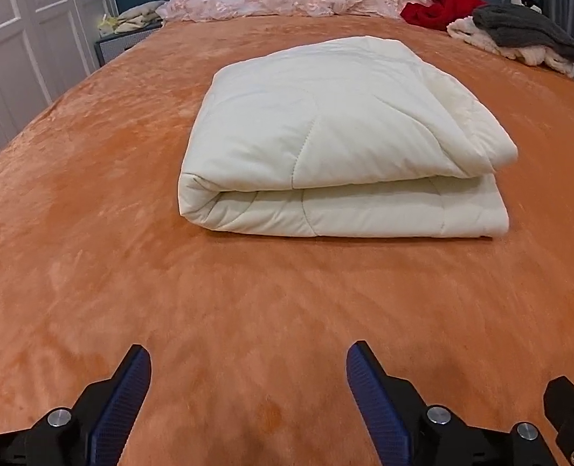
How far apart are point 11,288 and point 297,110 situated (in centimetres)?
27.5

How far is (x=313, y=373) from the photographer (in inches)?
6.90

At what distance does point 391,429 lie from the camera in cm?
7.4

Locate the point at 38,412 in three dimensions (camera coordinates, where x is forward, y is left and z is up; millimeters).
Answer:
(142, 153, -109)

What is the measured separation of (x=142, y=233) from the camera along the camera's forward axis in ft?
0.854

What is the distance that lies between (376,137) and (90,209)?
265 millimetres

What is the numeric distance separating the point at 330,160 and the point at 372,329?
11.0 centimetres

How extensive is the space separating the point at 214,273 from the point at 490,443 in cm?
19.7

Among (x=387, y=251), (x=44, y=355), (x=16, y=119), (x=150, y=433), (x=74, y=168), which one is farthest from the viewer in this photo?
(x=16, y=119)

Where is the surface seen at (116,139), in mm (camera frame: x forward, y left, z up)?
(392, 223, 131)

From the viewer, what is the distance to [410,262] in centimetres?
23.2

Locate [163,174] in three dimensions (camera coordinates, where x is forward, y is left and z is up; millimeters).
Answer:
(323, 125, 62)

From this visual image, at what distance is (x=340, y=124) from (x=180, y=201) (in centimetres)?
12.3

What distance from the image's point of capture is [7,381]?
0.497 feet

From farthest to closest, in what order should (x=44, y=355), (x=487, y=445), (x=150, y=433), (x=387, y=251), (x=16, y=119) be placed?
(x=16, y=119) > (x=387, y=251) > (x=44, y=355) > (x=150, y=433) > (x=487, y=445)

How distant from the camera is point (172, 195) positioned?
0.970 feet

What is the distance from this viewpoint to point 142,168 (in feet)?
1.092

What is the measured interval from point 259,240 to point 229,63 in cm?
50.4

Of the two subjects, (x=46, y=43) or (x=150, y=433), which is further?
(x=46, y=43)

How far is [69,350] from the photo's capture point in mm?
178

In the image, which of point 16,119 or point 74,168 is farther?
point 16,119

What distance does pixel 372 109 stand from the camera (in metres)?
0.210
